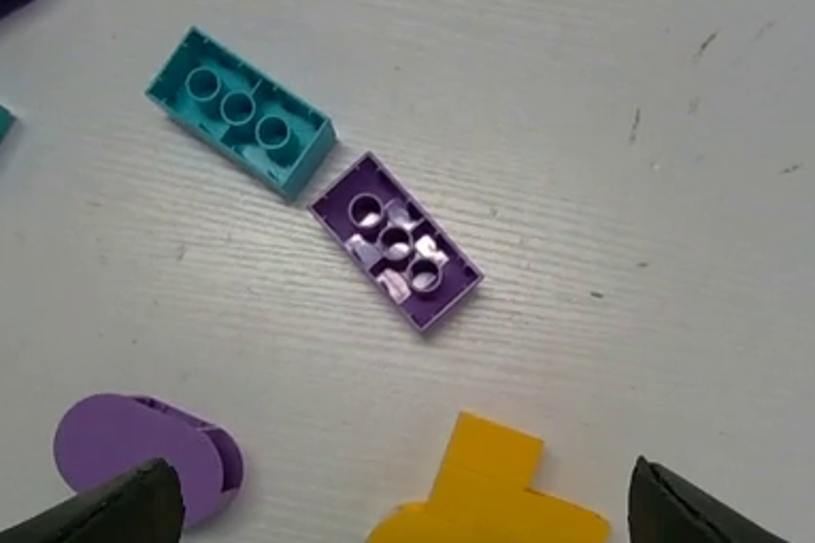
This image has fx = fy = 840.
[request] If this photo were turned upside down, would the purple oval lego at (x=109, y=433) show up to the right or left of the small teal brick at (x=279, y=139)?
[reply] right
[request] Which way, rightward or leftward in the camera's view, must the purple oval lego at (x=109, y=433) be slid to knock into the purple brick at (x=379, y=224)?
[reply] rightward
[request] To bring the small teal brick at (x=279, y=139) to the middle of the view, should the image content be dragged left or right?
[reply] right
[request] Tearing strips off a print of this image starting at its top, which of the purple brick at (x=379, y=224) or the purple oval lego at (x=109, y=433) is torn away first?
[reply] the purple brick
